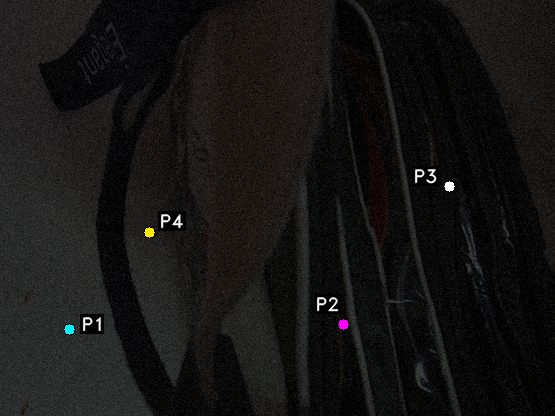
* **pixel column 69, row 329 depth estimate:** 206 mm.
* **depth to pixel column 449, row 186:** 188 mm.
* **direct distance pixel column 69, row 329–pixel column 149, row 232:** 84 mm.
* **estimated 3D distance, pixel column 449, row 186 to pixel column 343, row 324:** 90 mm.
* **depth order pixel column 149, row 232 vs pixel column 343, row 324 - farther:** Pixel column 149, row 232.
